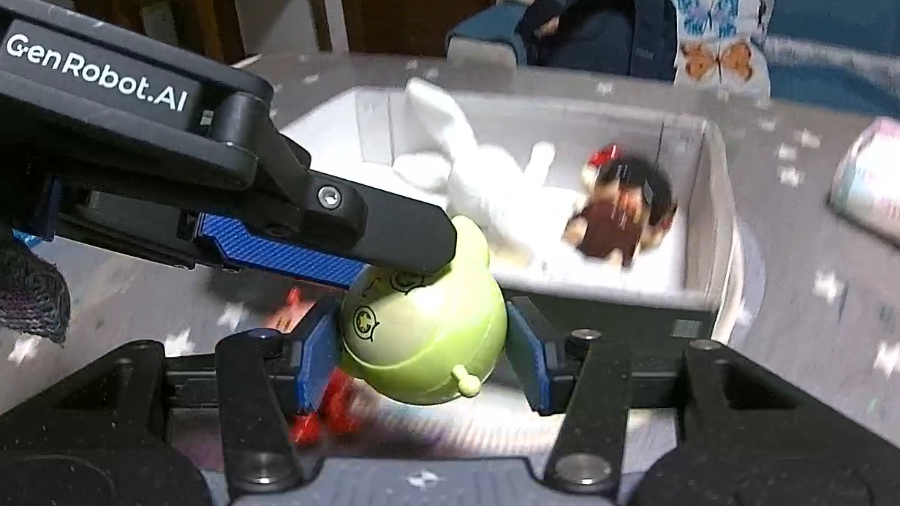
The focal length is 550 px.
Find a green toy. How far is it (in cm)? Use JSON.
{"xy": [430, 330], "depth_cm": 12.6}
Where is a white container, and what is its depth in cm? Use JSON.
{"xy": [712, 184], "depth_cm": 26.2}
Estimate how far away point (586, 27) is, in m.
1.300
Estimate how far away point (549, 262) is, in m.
0.283
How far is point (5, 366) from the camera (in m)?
0.273
